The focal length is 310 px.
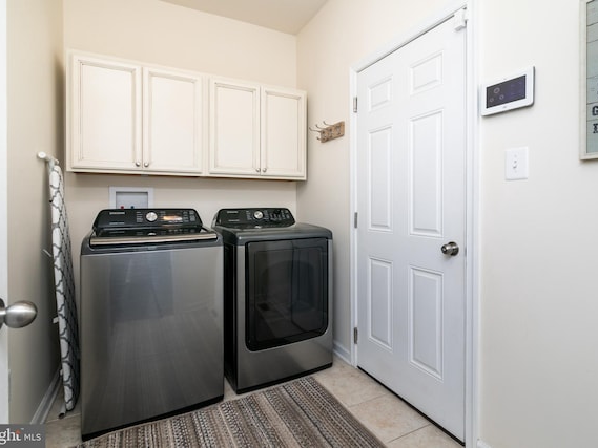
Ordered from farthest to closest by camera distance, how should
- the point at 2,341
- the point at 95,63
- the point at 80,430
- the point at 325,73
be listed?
the point at 325,73 > the point at 95,63 > the point at 80,430 > the point at 2,341

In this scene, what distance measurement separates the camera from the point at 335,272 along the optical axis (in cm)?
242

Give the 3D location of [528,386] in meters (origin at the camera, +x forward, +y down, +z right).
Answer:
(1.20, 0.64, 0.91)

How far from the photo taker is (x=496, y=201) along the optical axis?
51.2 inches

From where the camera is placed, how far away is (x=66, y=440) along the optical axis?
1.58 meters

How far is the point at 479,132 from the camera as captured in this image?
53.3 inches

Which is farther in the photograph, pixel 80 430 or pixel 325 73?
pixel 325 73

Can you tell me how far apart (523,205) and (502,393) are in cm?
80

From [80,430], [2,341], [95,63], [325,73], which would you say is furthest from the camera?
[325,73]

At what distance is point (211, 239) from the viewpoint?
178 cm

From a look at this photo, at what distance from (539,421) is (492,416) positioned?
20cm

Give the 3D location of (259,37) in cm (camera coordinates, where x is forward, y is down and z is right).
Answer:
(277, -166, -35)

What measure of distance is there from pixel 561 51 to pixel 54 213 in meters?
2.42

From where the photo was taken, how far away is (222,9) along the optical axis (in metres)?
2.54

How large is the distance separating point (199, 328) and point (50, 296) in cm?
100

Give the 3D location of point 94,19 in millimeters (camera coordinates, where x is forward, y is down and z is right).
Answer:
(2257, -1453, -1449)

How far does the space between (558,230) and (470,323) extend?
0.56m

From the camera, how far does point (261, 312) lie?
6.48 ft

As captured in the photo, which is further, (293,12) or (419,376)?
(293,12)

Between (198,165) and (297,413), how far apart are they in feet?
5.70

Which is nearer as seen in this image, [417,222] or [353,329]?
[417,222]

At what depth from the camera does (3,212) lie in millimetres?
654

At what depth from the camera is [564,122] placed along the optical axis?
3.51ft
